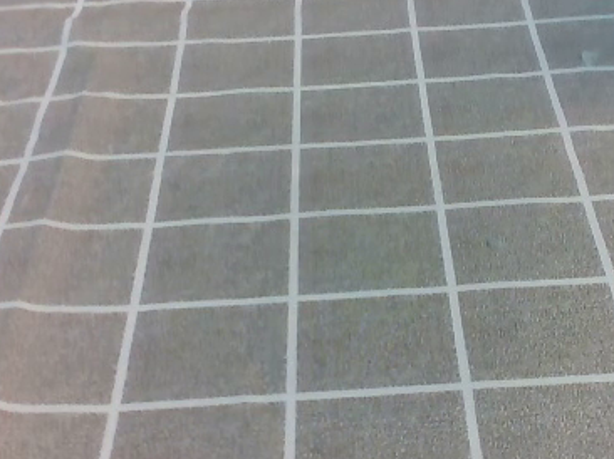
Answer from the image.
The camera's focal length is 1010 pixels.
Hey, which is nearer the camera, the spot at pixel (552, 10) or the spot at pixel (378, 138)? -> the spot at pixel (378, 138)
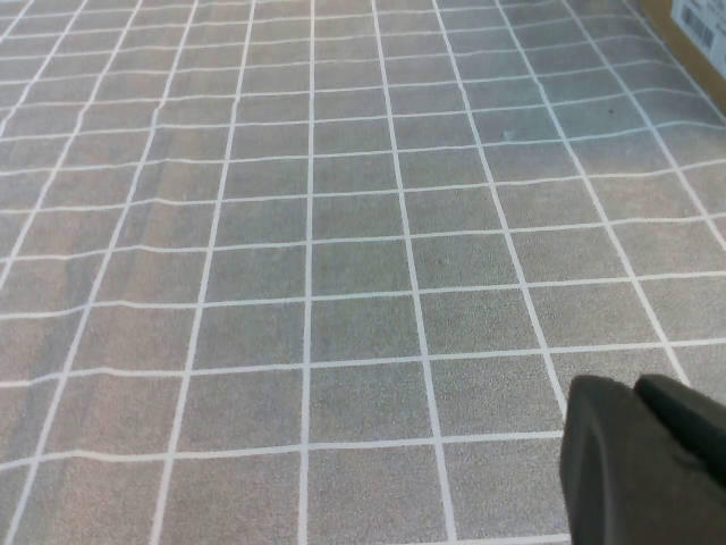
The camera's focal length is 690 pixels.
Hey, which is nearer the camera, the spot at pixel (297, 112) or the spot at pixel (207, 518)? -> the spot at pixel (207, 518)
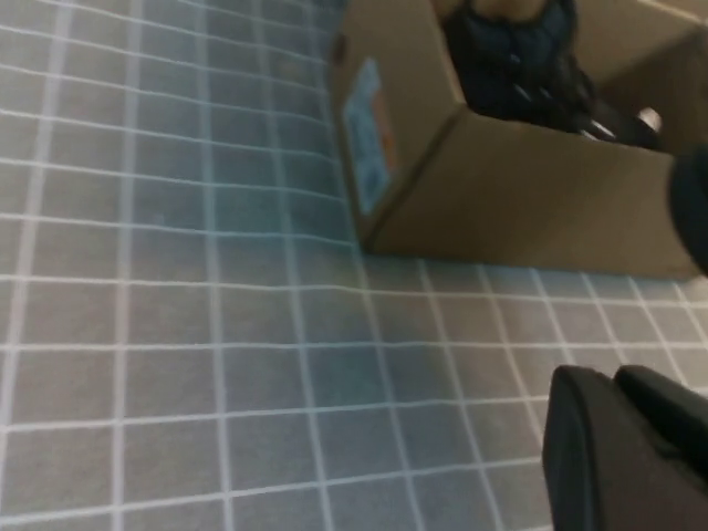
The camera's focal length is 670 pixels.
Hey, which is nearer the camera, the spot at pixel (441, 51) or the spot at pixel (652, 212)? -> the spot at pixel (441, 51)
